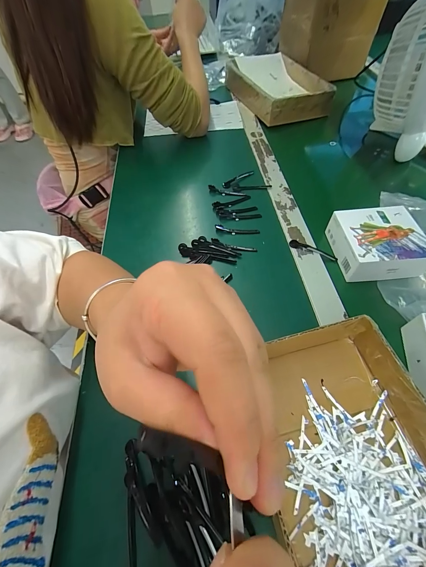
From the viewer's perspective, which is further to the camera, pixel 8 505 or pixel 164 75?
pixel 164 75

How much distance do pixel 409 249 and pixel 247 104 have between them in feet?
1.838

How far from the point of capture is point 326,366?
291 mm

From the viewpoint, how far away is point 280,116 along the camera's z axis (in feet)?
1.955

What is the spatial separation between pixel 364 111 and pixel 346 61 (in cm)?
14.8

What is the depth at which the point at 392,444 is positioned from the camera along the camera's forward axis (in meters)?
0.246

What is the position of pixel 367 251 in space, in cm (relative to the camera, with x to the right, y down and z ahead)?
(20.7, -4.3, 34.1)

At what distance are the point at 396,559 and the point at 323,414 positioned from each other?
0.346ft

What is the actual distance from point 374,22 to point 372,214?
679 mm

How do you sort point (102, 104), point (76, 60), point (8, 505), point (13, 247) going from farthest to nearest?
1. point (102, 104)
2. point (76, 60)
3. point (13, 247)
4. point (8, 505)

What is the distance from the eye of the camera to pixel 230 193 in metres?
0.478

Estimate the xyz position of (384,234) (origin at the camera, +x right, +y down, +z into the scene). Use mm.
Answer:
(240, -69, 356)

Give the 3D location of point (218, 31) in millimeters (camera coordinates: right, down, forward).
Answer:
(18, -834, 839)

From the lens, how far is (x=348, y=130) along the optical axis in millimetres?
858

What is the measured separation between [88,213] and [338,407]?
0.709 meters

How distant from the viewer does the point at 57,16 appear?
0.449 m

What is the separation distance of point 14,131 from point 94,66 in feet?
6.754

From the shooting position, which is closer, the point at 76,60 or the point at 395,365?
the point at 395,365

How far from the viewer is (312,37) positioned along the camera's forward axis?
668mm

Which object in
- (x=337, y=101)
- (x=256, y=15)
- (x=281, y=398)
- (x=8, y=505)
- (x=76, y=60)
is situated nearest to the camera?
(x=8, y=505)

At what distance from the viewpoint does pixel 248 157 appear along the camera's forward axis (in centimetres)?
55.0

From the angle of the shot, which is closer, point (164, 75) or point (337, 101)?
point (164, 75)

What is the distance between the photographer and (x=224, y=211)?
1.467ft
